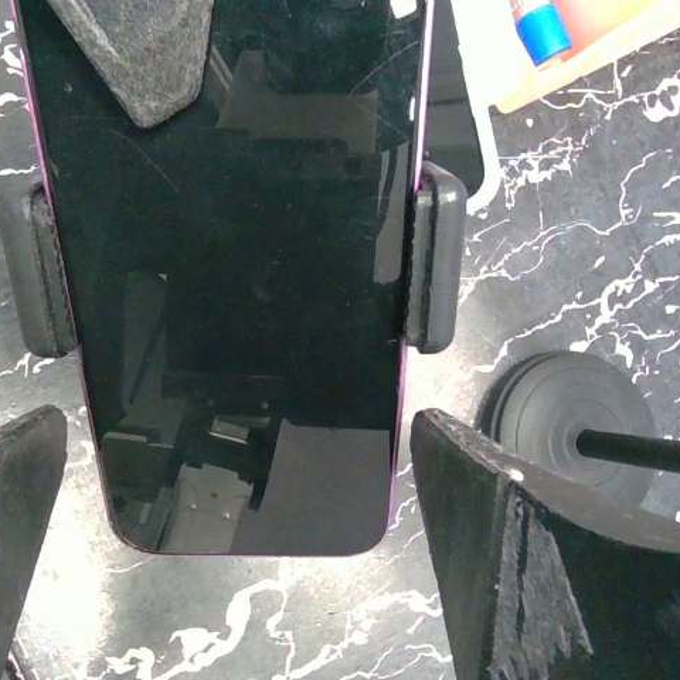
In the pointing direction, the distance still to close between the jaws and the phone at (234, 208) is 1.2cm.
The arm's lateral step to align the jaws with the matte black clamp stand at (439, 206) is 4.0cm right.
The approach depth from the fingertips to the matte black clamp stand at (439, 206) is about 1.0cm.
